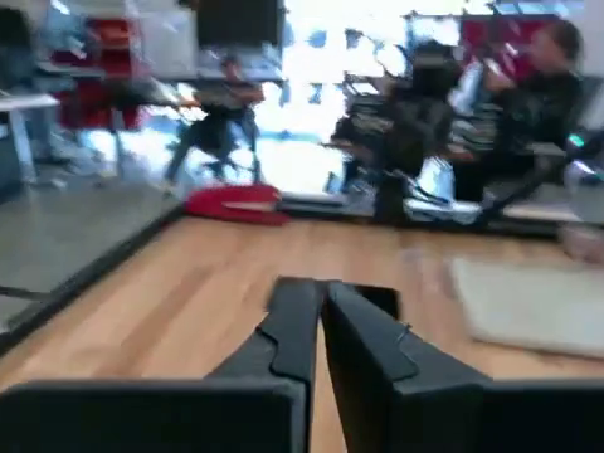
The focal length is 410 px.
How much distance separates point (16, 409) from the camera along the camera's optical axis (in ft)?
0.107

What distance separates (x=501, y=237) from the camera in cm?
62.2

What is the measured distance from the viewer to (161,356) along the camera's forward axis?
362 millimetres

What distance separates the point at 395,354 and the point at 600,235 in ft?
2.179

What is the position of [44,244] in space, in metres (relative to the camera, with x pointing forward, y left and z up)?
(2.275, 1.488, -0.105)

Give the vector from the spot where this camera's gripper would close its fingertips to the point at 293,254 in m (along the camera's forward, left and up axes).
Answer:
(0.455, 0.017, -0.019)

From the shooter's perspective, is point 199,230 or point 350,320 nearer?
point 350,320

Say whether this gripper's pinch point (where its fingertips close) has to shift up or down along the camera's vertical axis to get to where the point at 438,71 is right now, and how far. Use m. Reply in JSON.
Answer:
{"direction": "up", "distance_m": 0.214}

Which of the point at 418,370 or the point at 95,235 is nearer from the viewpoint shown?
the point at 418,370

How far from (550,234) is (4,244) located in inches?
105.08

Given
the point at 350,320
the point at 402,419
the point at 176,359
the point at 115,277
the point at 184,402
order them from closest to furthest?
the point at 184,402
the point at 402,419
the point at 350,320
the point at 176,359
the point at 115,277

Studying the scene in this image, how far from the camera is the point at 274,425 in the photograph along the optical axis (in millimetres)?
34

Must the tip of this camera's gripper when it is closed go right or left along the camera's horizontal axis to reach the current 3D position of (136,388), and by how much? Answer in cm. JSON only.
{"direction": "left", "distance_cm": 2.0}

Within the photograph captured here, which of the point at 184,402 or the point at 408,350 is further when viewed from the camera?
the point at 408,350

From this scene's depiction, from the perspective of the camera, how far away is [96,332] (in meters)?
0.393

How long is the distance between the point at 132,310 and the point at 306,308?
39.9 cm

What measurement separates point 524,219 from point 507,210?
0.091 feet

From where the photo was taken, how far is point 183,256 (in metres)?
0.555

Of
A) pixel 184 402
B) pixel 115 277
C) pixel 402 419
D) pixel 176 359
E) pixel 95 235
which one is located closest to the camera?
pixel 184 402

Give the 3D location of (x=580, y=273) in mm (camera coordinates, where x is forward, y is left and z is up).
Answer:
(530, -355, -60)

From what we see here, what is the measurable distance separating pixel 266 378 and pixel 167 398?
26 mm

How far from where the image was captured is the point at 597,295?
48.2 cm

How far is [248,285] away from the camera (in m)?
0.487

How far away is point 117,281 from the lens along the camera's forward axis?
49.1cm

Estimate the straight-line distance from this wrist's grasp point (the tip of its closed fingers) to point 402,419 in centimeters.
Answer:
5.6

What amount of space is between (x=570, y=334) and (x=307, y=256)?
0.309m

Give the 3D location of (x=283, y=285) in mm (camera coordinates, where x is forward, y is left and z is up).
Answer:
(490, 23, -70)
